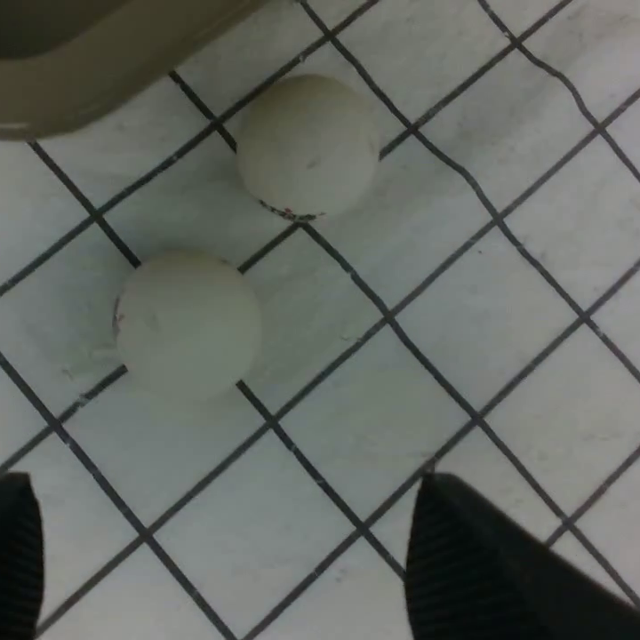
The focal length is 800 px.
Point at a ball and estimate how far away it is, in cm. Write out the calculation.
Pixel: (189, 314)
Opposite edges: (188, 252), (188, 400)
Size in the image = 400 − 252 = 148 px
Physical size ≈ 4.0 cm
Distance from the camera = focal length × physical size / size in the image = 800 × 4.0 / 148 = 21.6 cm
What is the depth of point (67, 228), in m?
0.240
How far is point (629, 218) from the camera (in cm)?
25.7
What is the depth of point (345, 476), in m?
0.234
